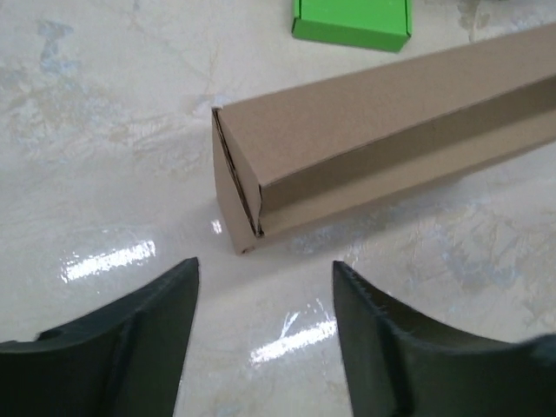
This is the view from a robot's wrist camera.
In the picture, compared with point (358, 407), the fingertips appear higher.
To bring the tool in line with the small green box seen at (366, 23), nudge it right.
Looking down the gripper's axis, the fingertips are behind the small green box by 302 mm.
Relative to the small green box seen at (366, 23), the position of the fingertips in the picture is lower.
